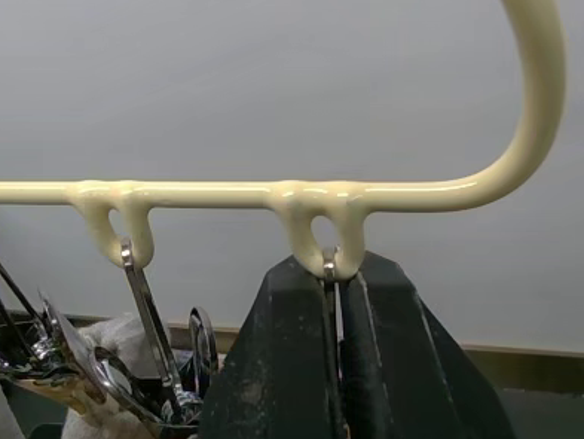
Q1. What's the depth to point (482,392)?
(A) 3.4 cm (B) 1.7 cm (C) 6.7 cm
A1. (C) 6.7 cm

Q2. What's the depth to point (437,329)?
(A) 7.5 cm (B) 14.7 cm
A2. (A) 7.5 cm

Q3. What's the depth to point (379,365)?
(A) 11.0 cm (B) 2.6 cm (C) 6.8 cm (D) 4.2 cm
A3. (C) 6.8 cm

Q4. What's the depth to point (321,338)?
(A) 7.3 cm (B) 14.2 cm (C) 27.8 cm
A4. (A) 7.3 cm

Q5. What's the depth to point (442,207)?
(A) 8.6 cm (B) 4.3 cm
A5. (A) 8.6 cm

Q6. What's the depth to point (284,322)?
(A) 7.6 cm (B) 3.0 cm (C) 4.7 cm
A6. (A) 7.6 cm

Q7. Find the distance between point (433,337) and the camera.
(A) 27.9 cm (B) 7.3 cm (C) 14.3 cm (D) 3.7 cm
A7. (B) 7.3 cm

